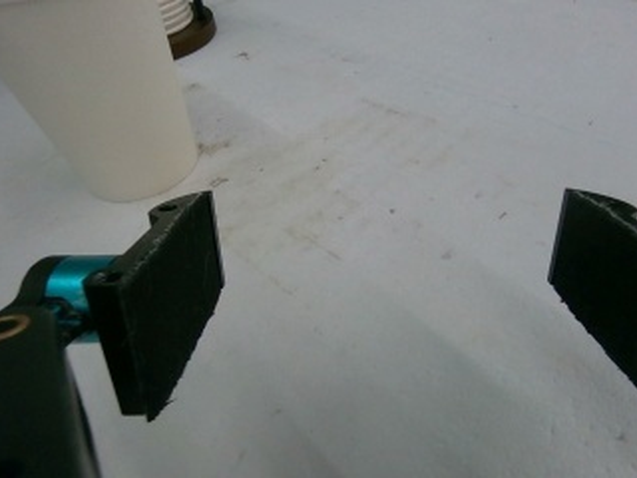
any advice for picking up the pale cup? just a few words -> grip gently, don't crush it
Next: point (399, 182) or the cup located at (80, 90), which is closer to the camera? -> cup located at (80, 90)
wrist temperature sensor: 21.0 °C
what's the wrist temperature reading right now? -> 21.0 °C
Give the depth of point (564, 441) relative to the camera. In inches, please. Number only. -> 4.2
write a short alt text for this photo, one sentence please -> an open black gripper over a scuffed white surface, with a pale cup off to the left.
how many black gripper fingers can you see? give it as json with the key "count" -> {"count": 2}
